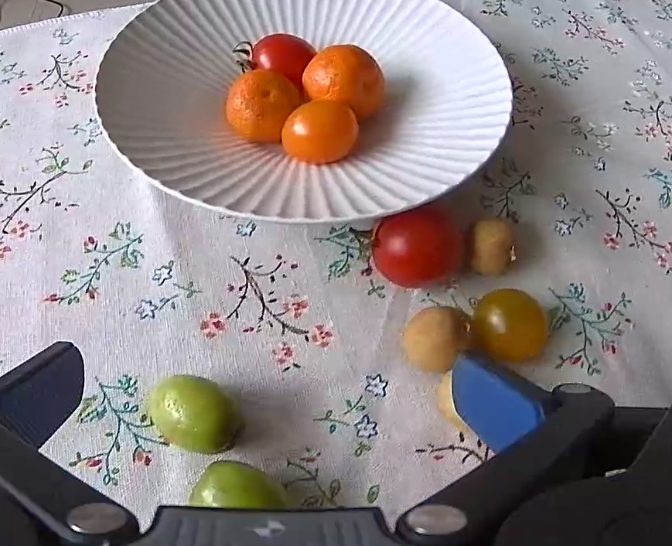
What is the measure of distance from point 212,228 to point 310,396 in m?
0.095

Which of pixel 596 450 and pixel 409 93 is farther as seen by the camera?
pixel 409 93

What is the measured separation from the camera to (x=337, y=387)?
0.736 feet

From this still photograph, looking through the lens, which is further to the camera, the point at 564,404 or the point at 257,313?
the point at 257,313

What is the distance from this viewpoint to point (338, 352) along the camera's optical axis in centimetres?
23.3

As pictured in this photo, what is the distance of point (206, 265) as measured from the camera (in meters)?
0.252

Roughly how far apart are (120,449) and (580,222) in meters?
0.239

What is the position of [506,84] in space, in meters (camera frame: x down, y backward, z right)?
(-0.092, -0.271, 0.088)

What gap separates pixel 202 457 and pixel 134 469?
0.026 m

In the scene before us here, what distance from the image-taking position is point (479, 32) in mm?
297

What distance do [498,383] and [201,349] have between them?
140 millimetres

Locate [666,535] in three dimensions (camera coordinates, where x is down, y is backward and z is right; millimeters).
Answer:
(30, -53, 38)

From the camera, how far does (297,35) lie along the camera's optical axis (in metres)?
0.325

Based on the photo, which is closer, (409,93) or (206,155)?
(206,155)

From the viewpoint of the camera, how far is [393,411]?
0.724 feet

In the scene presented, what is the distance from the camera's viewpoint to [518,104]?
1.092ft

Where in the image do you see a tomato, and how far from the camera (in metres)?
(282, 55), 0.287 metres

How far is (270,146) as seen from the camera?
11.12 inches

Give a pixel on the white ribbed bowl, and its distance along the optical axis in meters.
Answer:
[170, 92], 0.283 meters
